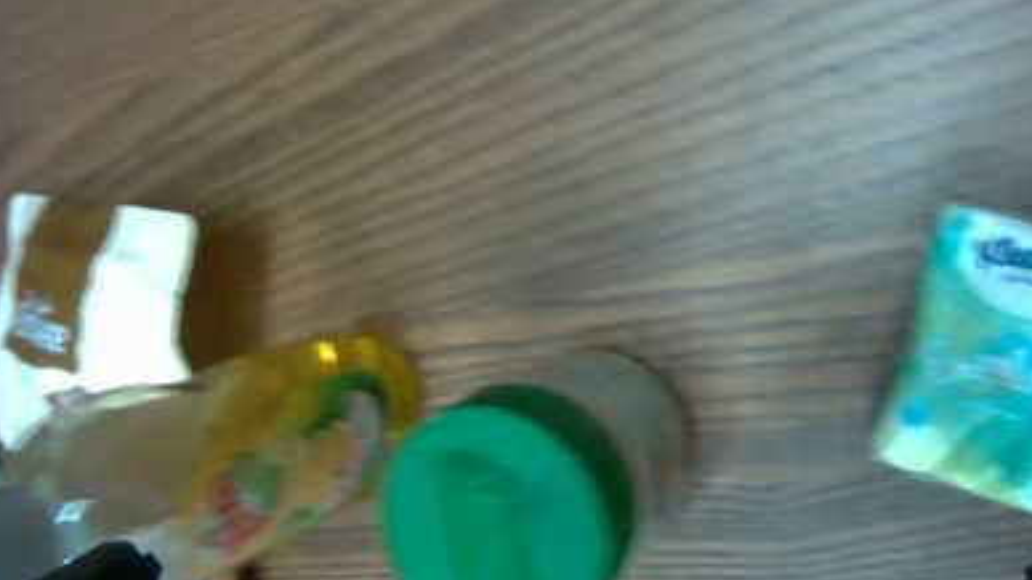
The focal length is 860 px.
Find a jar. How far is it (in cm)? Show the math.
Pixel: (530, 477)
Edges: (453, 407), (618, 573)
Size in pixels = √((618 - 453)² + (573 - 407)²) = 234 px
Real size ≈ 5.9 cm
Depth = focal length × real size / size in pixels = 860 × 5.9 / 234 = 21.7 cm
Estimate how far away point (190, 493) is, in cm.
22.0
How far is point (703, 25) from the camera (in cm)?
27.3
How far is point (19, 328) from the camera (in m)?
0.339
